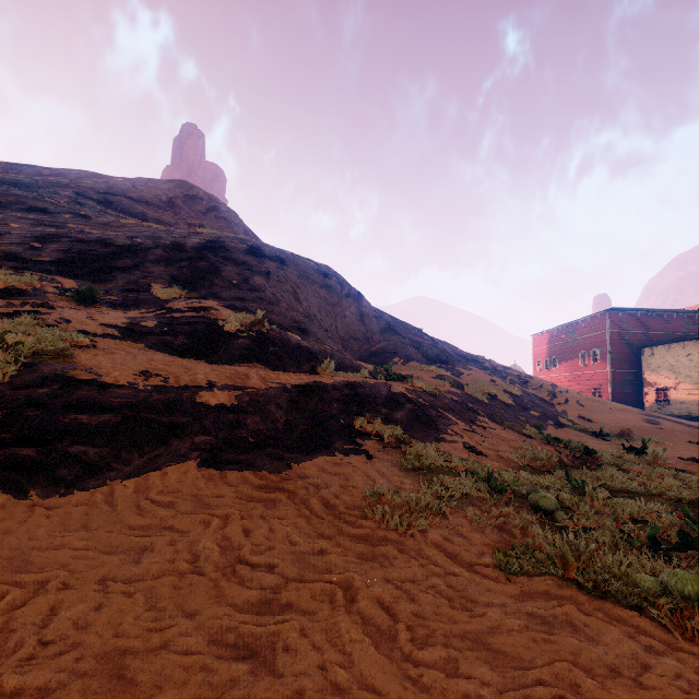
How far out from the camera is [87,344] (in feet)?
20.6

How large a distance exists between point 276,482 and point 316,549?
4.89 ft

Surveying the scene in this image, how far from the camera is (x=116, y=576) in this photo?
7.79ft

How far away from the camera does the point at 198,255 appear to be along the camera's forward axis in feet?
47.3

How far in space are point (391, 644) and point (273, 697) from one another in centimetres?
74

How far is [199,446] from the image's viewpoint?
450cm

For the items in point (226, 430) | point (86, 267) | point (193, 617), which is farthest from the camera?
point (86, 267)

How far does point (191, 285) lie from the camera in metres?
12.4

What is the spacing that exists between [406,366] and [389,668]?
17400mm

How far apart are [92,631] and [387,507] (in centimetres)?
279

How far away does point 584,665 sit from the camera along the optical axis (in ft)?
6.45

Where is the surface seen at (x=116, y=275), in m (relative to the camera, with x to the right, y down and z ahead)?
(-7.48, -2.36, 11.21)

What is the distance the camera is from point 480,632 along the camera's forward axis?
7.25ft

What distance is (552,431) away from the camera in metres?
14.2

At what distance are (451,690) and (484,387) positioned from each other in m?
15.6

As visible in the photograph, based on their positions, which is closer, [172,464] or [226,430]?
[172,464]

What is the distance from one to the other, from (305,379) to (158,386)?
9.66 feet

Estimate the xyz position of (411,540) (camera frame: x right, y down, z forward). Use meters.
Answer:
(0.61, 1.88, 3.45)

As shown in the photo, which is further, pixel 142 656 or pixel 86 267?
pixel 86 267

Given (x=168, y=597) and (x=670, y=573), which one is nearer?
(x=168, y=597)

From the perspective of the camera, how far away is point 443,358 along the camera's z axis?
22266 mm

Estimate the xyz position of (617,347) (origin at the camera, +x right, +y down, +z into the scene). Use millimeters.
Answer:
(26900, -164, 35062)

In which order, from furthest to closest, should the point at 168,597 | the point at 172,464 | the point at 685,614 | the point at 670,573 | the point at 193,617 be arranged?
the point at 172,464 > the point at 670,573 > the point at 685,614 > the point at 168,597 > the point at 193,617
